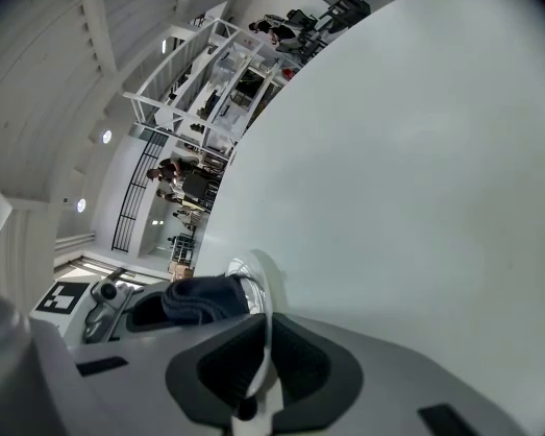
What's the depth to the spot at pixel [230, 135] (m)? A rough figure will do.
Answer:
approx. 1.8m
How long would a straight line from the spot at pixel [200, 112] to the spot at pixel [142, 112] be (m)? A rough figure will do.
Answer:
approx. 0.8m
The spot at pixel [191, 101] further away than the spot at pixel [142, 112]? True or false?
Answer:
true
Taking 1m as the threshold, is the spot at pixel [143, 116] beyond it from the camera? True or false?
Answer:
true
